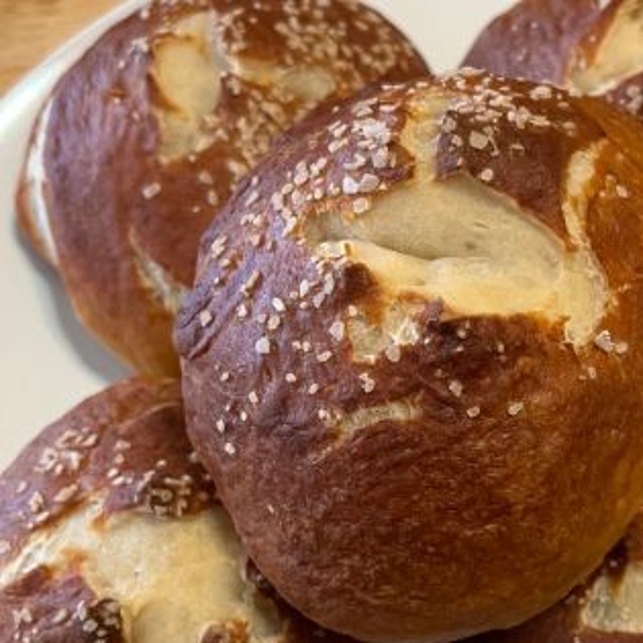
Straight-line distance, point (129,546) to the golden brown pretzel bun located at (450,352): 7.9cm.
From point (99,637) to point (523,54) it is 14.9cm.
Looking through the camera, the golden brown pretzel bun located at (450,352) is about 28.5cm away.
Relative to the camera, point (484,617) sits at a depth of 30.5cm.
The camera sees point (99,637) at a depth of 31.3cm.
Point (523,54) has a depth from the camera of 37.0cm.
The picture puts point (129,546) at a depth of 32.5cm.
